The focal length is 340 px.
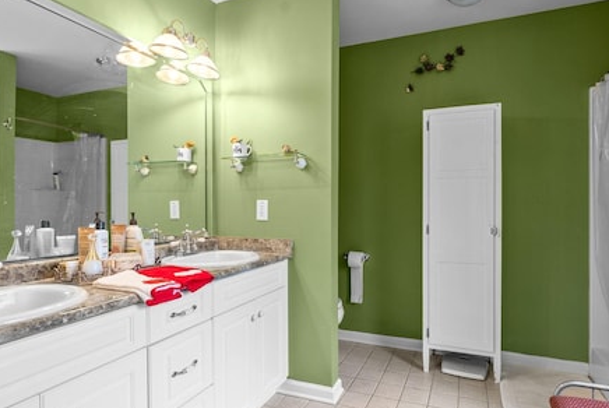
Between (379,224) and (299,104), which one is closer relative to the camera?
(299,104)

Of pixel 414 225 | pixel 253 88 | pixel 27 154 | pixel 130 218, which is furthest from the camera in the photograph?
pixel 414 225

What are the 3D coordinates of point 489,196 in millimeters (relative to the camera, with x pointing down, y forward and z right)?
(-54, 2262, 1277)

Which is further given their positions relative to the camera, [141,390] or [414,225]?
[414,225]

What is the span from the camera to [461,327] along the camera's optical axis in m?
2.35

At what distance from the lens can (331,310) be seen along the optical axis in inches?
83.5

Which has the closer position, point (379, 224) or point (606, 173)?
point (606, 173)

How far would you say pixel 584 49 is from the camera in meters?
2.26

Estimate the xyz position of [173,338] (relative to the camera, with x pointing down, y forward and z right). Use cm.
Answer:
(52, 137, -49)

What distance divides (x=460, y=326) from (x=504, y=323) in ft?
1.43

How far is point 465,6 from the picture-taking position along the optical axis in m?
2.32

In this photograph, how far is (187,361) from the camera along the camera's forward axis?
56.3 inches

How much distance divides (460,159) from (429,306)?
108 cm

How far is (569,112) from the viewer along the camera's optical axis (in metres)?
2.29

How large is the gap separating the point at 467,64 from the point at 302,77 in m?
1.39

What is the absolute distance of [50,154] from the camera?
1604 millimetres

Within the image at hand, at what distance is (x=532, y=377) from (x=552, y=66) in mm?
2199

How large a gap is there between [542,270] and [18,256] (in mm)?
3032

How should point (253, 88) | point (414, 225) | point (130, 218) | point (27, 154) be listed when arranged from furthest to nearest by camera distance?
1. point (414, 225)
2. point (253, 88)
3. point (130, 218)
4. point (27, 154)

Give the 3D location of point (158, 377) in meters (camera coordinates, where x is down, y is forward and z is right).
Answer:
(0.63, 1.30, -0.52)

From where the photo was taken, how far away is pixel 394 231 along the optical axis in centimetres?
287

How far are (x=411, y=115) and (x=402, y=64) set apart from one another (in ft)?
1.43

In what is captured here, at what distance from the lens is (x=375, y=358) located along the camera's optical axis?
2.68 metres
